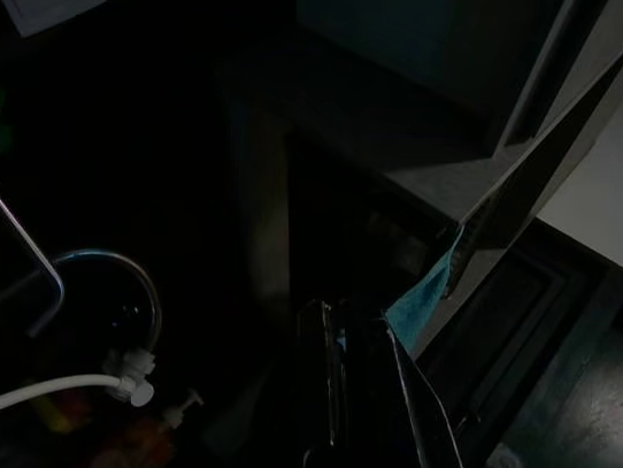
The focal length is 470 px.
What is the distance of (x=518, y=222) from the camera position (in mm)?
830

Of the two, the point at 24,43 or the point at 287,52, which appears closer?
the point at 24,43

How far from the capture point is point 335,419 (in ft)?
0.239

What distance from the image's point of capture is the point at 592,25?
0.976 feet

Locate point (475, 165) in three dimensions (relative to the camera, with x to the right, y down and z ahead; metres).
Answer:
(0.134, -0.056, 0.379)

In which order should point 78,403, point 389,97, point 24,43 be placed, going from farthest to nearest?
point 78,403
point 389,97
point 24,43

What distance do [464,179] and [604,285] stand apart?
873mm

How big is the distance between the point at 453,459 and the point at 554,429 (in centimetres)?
102.6

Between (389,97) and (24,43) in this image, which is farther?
(389,97)

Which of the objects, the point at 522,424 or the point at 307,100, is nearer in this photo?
the point at 307,100

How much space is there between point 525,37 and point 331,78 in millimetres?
187

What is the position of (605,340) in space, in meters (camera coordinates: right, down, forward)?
(0.623, 0.227, 0.990)

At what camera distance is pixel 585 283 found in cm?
105.7

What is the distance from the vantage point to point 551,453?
89.6cm

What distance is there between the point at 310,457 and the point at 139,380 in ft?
1.699

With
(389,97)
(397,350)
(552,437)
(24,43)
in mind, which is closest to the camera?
(397,350)

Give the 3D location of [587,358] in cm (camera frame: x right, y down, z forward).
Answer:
(57.2, 25.7, 96.6)

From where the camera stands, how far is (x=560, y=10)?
280mm

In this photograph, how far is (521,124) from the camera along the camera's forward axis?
37.7 cm

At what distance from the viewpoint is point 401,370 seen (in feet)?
0.256

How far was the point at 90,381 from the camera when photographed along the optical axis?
45.8 centimetres

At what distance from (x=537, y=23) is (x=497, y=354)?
830 millimetres

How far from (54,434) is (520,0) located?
68.5 cm
